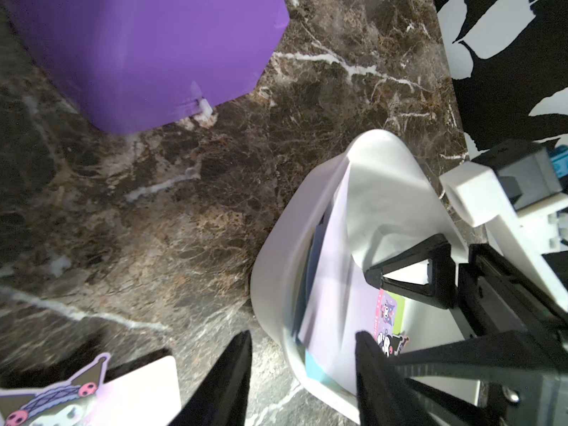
The distance from the camera to the spot at (66, 408) is 12.1 cm.
From the camera, the spot at (186, 114) is more distant than the spot at (542, 369) by 5.5 cm.
Looking through the camera, the spot at (110, 203) is about 13.5 cm away.
Measured in 3D, the distance from the spot at (134, 317) to the spot at (542, 369) is 19.9 cm.
Straight-line distance, the spot at (110, 203) to the spot at (186, 114): 6.5 cm.
The camera's distance to the spot at (116, 158) comes out to 13.8 cm.
The camera depth at the spot at (134, 317) is 13.8 cm.
The spot at (15, 283) appears at a camera distance of 11.5 cm.
